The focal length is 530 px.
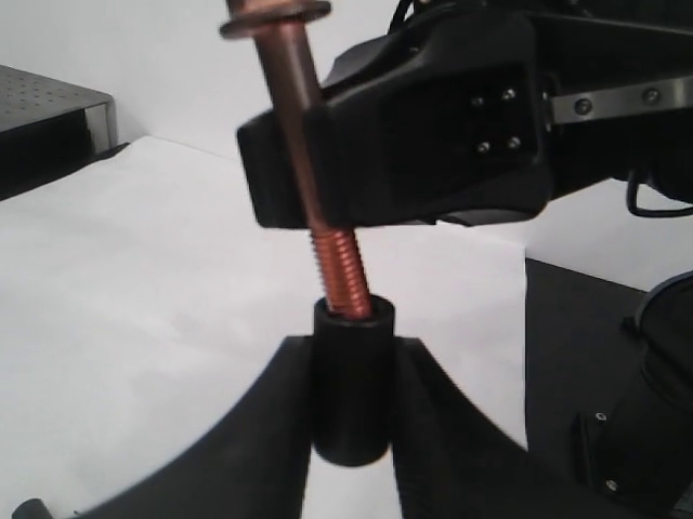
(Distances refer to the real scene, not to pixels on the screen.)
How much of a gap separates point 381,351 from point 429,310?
0.460 m

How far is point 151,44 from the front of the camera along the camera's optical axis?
27.18 inches

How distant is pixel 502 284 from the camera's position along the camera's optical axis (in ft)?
2.050

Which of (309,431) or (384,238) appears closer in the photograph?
(309,431)

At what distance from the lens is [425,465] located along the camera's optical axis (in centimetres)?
8.0

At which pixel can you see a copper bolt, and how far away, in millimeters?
(305, 162), 97 millimeters

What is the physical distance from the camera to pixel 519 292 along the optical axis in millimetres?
619

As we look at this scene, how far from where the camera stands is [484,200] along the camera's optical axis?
12.7 centimetres

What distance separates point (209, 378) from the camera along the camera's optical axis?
427 millimetres

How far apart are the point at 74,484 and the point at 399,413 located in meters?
0.324

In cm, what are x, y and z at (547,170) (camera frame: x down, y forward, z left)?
(-1.6, 12.6, -4.7)

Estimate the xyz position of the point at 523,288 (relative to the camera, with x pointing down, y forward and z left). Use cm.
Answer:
(6.1, 62.8, -20.6)

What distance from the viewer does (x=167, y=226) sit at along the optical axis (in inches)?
22.99

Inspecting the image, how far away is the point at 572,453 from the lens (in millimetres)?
438

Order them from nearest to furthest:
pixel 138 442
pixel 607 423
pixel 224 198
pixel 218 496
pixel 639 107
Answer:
1. pixel 218 496
2. pixel 639 107
3. pixel 138 442
4. pixel 607 423
5. pixel 224 198

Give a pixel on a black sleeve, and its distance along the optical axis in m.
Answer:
(352, 406), 0.108 m

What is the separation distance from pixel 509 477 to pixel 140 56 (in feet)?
2.451

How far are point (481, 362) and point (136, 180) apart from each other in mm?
451
